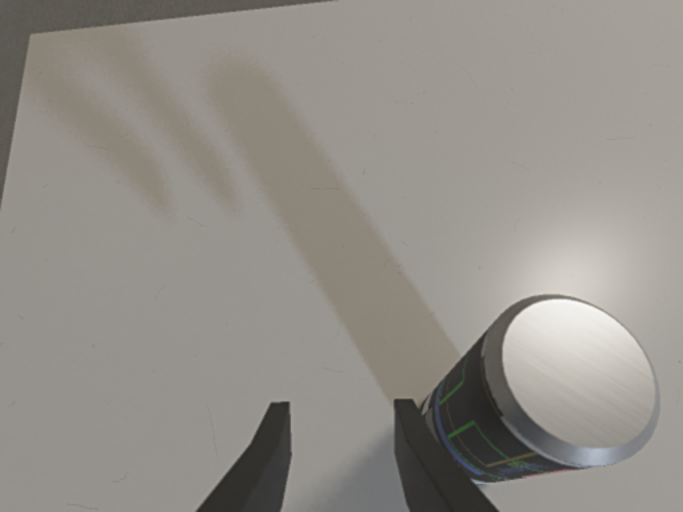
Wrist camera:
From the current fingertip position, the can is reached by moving 6 cm right, 3 cm up and 4 cm back.
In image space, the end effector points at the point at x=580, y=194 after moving up.
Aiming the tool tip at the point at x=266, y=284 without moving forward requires 5 cm left and 3 cm up.
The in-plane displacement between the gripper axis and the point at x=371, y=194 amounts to 2 cm right and 9 cm up.
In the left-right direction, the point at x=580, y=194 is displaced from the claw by 18 cm right.
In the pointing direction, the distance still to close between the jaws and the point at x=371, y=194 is 18 cm.
